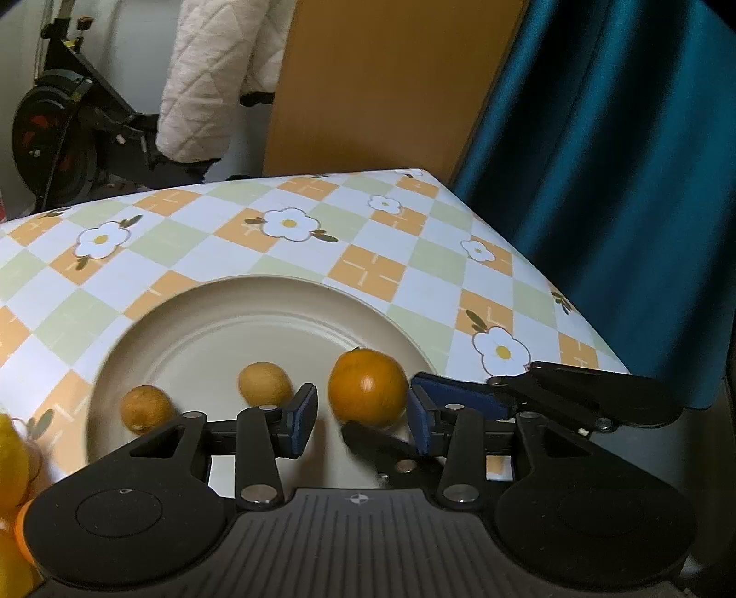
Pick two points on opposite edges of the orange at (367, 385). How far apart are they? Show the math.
Physical size ≈ 3.7 cm
Opposite edges: (363, 424), (372, 349)
Size in the image = sqrt((372 - 363)^2 + (424 - 349)^2) = 76 px
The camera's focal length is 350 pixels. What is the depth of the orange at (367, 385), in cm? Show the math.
Depth = focal length * physical size / size in the image = 350 * 3.7 / 76 = 17.0 cm
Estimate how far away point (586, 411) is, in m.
0.12
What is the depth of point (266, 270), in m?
0.27
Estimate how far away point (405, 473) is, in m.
0.12
